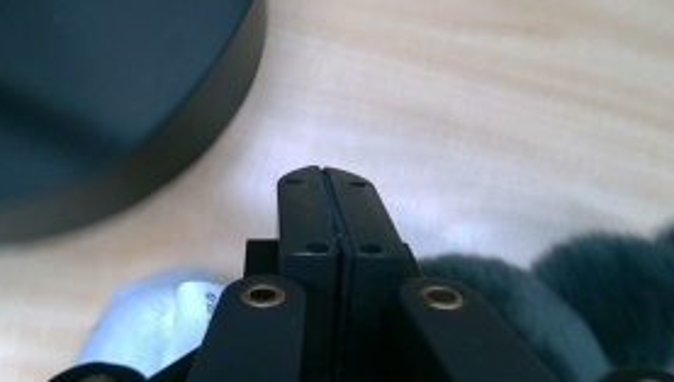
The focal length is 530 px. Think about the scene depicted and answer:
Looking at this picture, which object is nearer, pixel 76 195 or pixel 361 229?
pixel 361 229

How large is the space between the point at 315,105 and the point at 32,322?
0.095 metres

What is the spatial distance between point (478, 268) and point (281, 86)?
0.075m

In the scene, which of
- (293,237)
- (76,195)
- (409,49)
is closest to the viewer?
(293,237)

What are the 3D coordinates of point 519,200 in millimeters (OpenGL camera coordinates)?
(49, -3, -151)

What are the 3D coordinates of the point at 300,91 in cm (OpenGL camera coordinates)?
(-1.1, 2.9, -15.6)

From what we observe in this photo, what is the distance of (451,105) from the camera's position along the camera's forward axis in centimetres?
16.0

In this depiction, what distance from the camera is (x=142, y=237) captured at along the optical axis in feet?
0.439

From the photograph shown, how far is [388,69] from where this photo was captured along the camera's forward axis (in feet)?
0.532

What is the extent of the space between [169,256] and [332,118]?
6.0cm

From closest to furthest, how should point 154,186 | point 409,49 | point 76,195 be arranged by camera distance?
point 76,195
point 154,186
point 409,49

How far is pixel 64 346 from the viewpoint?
122mm

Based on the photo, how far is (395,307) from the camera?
0.075m

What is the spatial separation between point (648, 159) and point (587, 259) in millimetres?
38

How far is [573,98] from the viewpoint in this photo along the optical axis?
166 millimetres

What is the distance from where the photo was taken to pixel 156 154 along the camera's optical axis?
121 millimetres

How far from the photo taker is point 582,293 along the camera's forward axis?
0.143m

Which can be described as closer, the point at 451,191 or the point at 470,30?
the point at 451,191

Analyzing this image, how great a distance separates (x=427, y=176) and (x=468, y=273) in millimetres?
30

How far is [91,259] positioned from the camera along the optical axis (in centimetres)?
13.0

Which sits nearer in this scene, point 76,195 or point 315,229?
point 315,229

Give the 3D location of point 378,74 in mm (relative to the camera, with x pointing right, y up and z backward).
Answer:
(12, 35, -161)

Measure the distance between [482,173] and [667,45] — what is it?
0.079 m
